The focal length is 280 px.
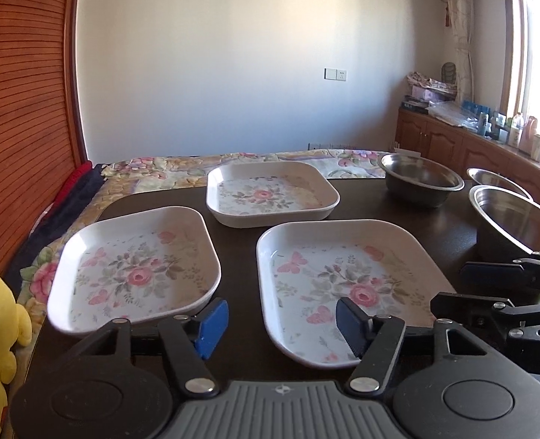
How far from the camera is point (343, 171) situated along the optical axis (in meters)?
1.178

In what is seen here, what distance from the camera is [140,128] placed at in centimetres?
179.8

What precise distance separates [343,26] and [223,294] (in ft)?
6.964

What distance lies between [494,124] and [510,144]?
0.173m

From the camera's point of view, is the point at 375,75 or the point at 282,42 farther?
the point at 375,75

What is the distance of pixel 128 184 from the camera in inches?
37.74

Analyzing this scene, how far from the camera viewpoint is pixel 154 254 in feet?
0.782

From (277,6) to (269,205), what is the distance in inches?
74.58

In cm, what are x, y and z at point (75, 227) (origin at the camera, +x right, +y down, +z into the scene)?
(-55.8, 1.2, 65.6)

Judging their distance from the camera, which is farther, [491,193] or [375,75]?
[375,75]

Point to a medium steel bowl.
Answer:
(420,179)

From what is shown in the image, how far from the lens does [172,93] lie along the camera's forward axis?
1.721 metres

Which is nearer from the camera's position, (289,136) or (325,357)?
(325,357)

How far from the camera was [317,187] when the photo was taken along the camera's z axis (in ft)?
1.121

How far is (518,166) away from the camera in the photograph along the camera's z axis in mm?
952

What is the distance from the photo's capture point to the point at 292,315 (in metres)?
0.184

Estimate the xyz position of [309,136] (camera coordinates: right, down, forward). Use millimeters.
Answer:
(289, -629, 2025)

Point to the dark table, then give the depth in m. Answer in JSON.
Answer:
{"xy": [236, 237], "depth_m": 0.267}

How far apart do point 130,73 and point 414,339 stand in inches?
83.54
